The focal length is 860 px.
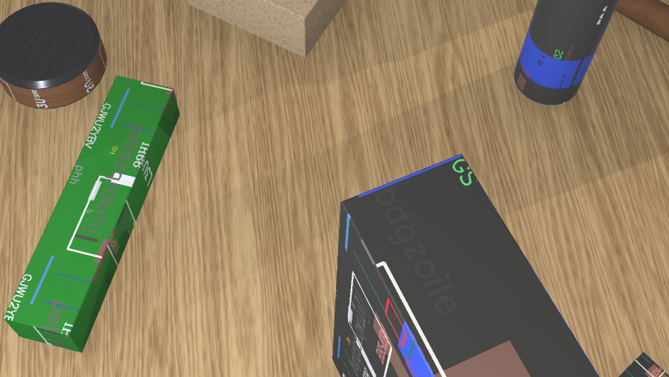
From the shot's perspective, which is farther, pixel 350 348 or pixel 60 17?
pixel 60 17

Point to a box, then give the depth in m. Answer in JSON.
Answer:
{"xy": [94, 216], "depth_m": 0.592}

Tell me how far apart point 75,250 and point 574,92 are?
0.395 metres

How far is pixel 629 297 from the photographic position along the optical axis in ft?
2.001

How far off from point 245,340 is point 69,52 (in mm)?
262

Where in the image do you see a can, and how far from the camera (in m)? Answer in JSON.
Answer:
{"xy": [50, 55], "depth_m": 0.659}

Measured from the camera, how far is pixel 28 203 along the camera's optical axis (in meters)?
0.637

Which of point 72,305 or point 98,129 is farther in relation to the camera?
point 98,129

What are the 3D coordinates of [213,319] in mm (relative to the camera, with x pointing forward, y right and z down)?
(596, -84, 90)

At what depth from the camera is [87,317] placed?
57.7 cm

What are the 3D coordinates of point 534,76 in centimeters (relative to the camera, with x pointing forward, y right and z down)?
(66.2, 15.4, -8.6)

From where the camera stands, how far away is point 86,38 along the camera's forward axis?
66.8 centimetres

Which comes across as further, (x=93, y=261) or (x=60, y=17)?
(x=60, y=17)

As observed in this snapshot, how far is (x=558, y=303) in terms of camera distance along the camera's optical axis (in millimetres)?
607

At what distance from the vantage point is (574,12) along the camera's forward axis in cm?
58.8

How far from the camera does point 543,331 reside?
0.357 metres

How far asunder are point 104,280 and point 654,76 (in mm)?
461

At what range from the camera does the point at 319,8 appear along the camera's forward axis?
0.683 metres

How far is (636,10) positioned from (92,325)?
0.496m
